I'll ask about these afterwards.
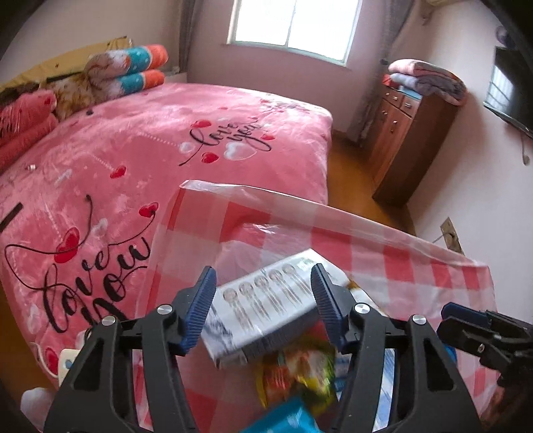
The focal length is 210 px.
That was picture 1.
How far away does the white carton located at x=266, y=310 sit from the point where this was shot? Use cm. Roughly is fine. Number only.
14
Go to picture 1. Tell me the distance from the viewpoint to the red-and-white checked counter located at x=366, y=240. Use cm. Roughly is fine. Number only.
26
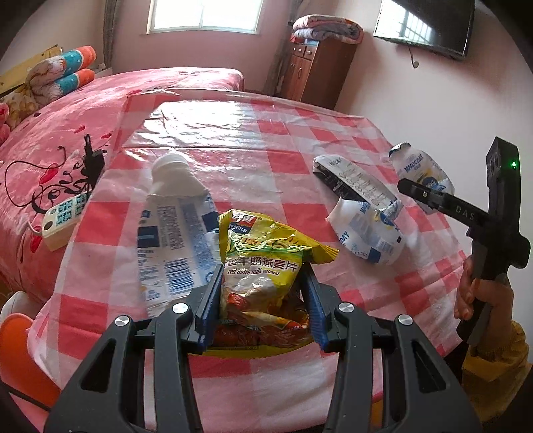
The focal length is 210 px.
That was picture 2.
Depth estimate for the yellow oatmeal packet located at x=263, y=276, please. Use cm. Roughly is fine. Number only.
9
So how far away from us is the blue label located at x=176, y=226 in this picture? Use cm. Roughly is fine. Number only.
17
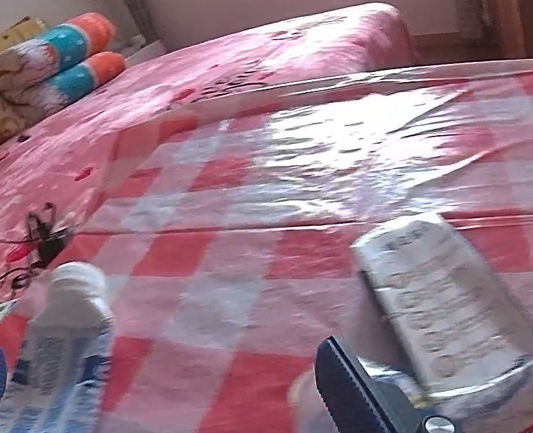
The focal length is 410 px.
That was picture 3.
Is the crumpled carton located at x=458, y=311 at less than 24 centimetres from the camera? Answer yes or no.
yes
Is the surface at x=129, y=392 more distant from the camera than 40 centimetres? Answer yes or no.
no
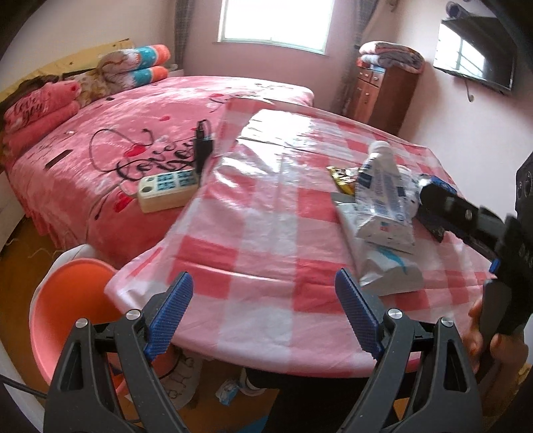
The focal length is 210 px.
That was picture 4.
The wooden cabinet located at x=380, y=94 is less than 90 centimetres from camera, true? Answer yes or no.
no
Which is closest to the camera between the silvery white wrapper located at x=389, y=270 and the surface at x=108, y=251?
silvery white wrapper located at x=389, y=270
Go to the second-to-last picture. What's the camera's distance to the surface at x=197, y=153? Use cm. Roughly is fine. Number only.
45
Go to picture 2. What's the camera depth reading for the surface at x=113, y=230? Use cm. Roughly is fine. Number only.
16
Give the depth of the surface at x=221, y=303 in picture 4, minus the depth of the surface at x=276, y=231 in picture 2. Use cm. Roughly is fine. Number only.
4
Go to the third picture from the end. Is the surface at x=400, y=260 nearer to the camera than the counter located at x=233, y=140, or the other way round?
surface at x=400, y=260
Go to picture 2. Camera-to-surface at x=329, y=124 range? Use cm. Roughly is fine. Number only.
43
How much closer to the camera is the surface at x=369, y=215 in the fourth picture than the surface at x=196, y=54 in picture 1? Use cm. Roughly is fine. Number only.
167
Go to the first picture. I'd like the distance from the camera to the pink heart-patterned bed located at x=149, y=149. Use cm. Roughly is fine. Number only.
54
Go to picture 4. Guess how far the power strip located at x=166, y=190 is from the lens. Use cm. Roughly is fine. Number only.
32
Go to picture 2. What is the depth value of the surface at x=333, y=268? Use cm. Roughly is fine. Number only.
19
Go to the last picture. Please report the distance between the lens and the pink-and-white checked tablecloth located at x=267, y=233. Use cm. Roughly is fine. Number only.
21
